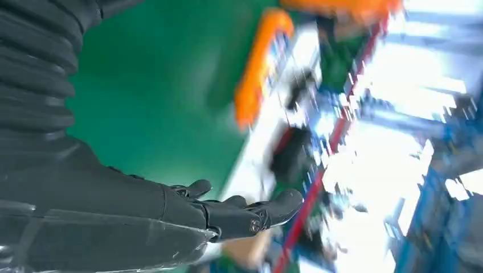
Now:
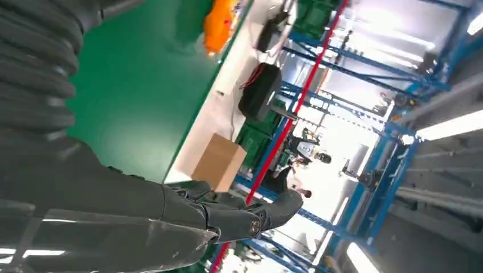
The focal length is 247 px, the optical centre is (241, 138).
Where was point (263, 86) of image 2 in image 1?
[293, 144]
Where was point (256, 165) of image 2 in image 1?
hidden
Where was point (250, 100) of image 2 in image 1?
[281, 159]
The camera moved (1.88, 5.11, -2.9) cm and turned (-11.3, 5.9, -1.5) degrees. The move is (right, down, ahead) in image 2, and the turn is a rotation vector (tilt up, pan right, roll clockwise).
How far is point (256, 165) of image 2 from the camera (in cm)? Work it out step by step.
Match in image 1: hidden, so can't triangulate
Depth ≈ 259.3 cm
